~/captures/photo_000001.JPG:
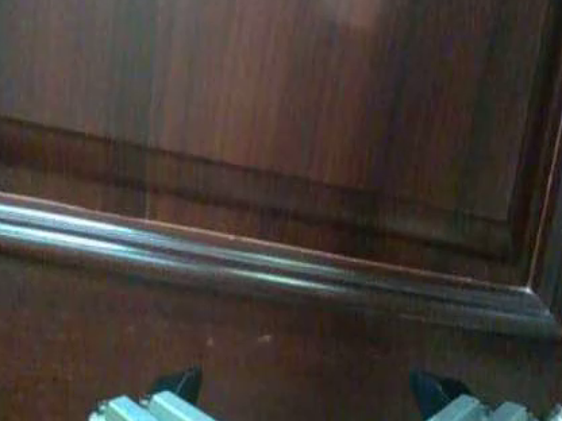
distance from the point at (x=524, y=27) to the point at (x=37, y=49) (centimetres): 22.2
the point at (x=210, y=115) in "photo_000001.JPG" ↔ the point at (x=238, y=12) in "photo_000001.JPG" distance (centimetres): 3.6
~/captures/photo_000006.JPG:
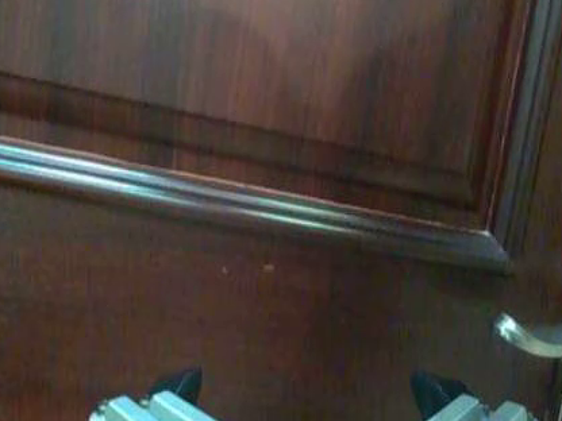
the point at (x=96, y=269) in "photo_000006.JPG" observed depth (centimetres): 25.4
